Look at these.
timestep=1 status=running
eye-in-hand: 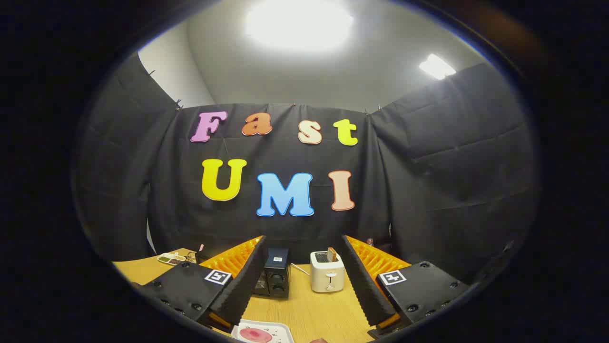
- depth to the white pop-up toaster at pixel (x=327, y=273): 0.42 m.
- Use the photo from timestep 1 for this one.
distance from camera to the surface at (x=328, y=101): 2.11 m.
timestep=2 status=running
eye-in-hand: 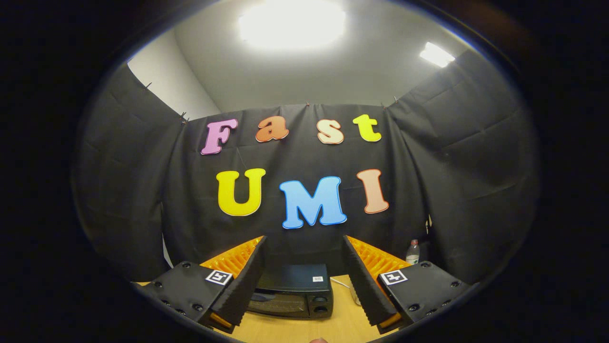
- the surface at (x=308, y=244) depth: 0.73 m.
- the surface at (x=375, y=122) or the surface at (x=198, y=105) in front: The surface at (x=375, y=122).
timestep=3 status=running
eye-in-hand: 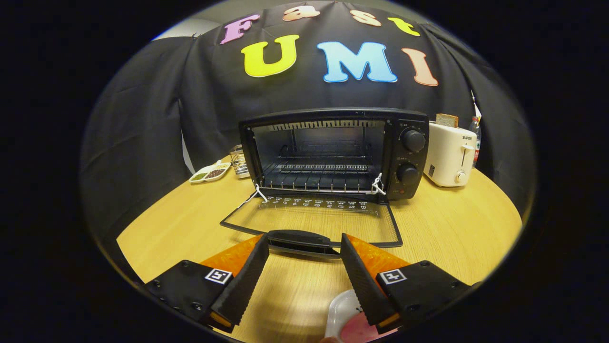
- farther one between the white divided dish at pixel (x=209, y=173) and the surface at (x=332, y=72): The surface at (x=332, y=72).
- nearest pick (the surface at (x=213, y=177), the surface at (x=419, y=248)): The surface at (x=419, y=248).
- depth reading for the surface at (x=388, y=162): 0.23 m.
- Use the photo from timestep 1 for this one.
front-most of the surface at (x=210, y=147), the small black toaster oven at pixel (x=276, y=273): The small black toaster oven at pixel (x=276, y=273).
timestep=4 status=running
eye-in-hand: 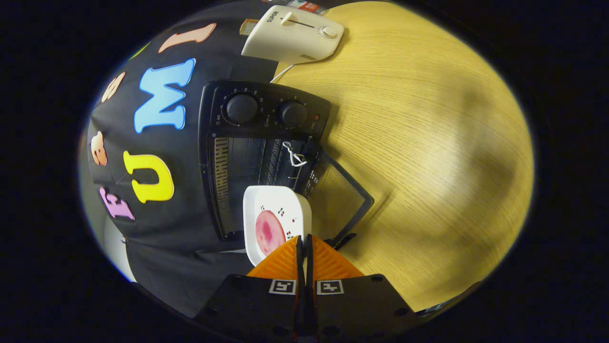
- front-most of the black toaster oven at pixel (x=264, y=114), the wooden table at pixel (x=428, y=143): The wooden table.
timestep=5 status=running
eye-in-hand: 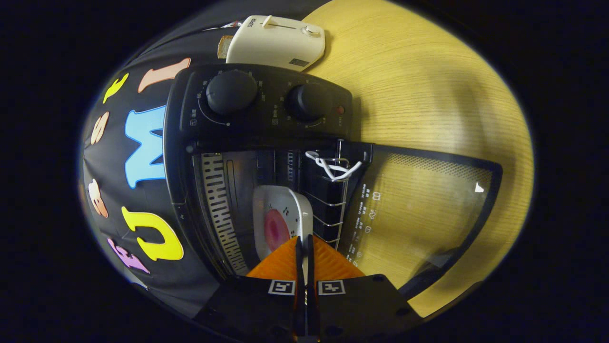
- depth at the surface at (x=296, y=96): 0.10 m.
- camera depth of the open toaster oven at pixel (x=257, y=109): 0.09 m.
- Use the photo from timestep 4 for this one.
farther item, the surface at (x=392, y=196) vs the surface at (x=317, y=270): The surface at (x=392, y=196).
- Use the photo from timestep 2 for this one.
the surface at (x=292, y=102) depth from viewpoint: 2.07 m.
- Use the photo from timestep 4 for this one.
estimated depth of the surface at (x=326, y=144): 0.24 m.
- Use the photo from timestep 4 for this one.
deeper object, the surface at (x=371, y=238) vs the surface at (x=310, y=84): The surface at (x=310, y=84).
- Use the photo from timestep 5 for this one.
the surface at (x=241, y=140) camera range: 0.10 m.
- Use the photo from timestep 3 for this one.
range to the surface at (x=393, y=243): 0.14 m.
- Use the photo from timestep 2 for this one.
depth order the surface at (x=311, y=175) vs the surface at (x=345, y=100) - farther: The surface at (x=345, y=100).
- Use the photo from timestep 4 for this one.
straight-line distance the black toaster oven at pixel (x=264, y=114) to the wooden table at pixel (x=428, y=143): 0.19 m.
